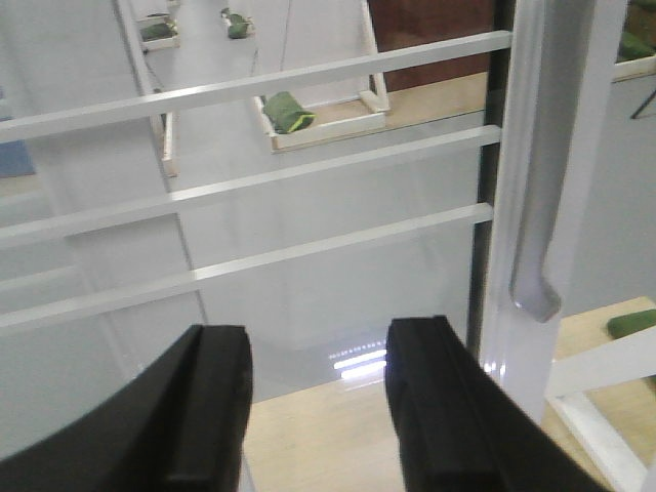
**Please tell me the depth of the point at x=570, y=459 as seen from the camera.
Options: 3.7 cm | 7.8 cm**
7.8 cm

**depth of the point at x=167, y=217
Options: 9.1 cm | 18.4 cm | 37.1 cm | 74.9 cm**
37.1 cm

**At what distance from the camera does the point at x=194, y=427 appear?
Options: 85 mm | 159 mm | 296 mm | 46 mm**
85 mm

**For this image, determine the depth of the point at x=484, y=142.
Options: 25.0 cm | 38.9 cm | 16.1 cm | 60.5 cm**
38.9 cm

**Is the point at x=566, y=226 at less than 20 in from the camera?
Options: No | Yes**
Yes

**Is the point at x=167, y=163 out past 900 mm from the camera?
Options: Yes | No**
No

